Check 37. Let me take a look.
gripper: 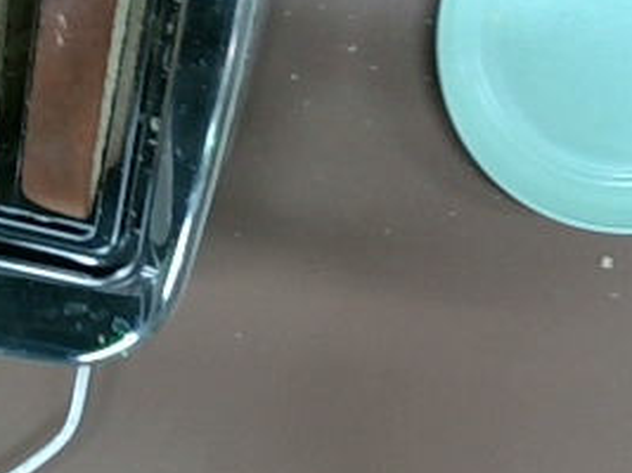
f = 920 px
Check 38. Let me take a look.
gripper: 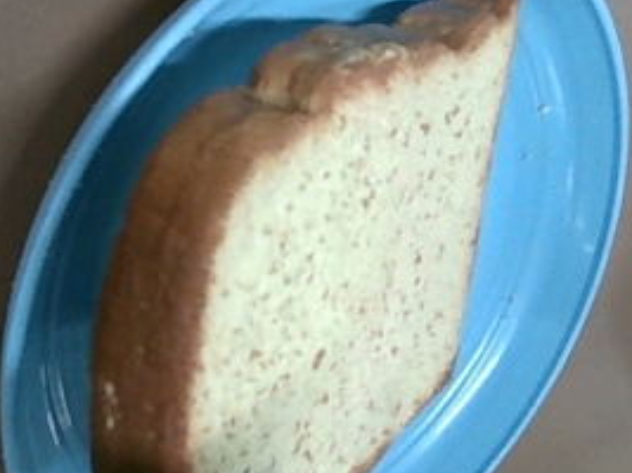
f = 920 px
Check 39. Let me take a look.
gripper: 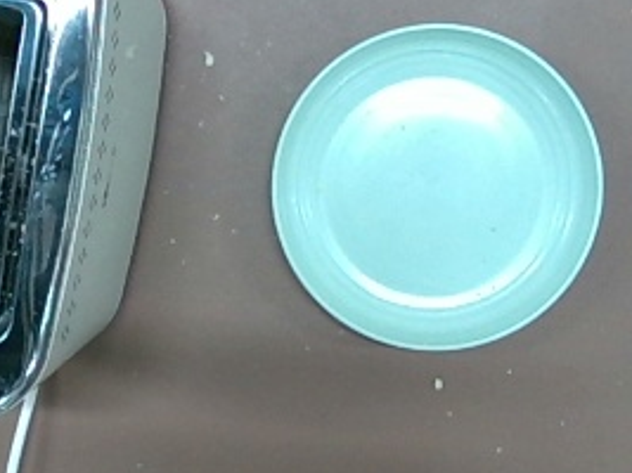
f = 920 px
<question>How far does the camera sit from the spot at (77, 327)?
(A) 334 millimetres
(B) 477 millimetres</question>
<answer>B</answer>
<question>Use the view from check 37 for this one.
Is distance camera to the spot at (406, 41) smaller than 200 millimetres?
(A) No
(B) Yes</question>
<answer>A</answer>
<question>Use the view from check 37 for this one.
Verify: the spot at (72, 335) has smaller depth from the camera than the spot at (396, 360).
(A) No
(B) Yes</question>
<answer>B</answer>
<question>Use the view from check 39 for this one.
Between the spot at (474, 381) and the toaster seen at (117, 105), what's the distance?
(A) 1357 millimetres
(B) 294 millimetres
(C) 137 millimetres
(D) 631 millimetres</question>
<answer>B</answer>
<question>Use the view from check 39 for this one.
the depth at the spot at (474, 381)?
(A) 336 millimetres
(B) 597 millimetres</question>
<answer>B</answer>
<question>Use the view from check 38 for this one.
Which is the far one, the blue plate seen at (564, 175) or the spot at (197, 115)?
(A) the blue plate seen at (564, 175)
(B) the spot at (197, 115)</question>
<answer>A</answer>
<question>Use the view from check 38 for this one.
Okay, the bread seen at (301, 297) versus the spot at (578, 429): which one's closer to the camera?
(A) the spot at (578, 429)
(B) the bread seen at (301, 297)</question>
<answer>B</answer>
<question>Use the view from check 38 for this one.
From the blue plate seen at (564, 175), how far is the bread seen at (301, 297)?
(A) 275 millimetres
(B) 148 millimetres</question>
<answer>B</answer>
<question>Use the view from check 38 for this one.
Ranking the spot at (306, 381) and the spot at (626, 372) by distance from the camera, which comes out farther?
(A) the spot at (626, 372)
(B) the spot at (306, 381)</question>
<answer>A</answer>
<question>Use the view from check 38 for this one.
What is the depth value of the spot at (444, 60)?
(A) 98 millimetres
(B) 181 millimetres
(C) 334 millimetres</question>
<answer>B</answer>
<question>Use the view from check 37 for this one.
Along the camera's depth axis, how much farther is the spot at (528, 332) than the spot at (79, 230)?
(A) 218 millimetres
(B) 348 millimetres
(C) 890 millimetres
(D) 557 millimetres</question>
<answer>A</answer>
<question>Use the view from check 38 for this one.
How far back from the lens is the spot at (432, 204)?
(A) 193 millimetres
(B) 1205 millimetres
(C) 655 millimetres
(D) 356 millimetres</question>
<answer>A</answer>
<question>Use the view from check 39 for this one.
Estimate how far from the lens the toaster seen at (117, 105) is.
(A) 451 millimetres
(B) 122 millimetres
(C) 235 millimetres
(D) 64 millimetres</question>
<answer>A</answer>
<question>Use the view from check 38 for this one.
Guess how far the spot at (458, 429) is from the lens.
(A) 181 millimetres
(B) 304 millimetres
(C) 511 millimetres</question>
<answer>B</answer>
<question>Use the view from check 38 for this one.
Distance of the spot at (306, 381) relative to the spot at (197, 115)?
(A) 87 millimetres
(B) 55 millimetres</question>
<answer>B</answer>
